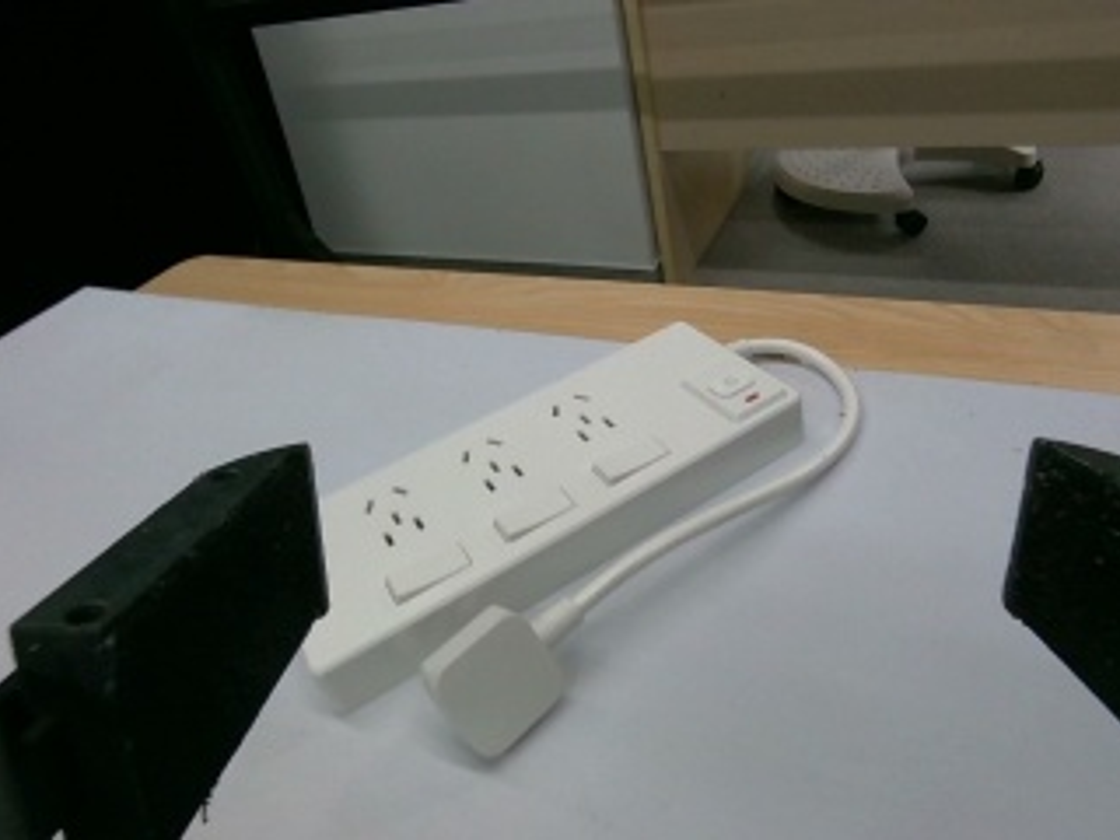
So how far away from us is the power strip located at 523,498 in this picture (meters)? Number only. 0.296
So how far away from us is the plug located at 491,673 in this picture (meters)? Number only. 0.233
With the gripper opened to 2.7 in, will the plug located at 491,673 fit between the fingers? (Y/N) Y.
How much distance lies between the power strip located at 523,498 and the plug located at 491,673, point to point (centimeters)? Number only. 7.9
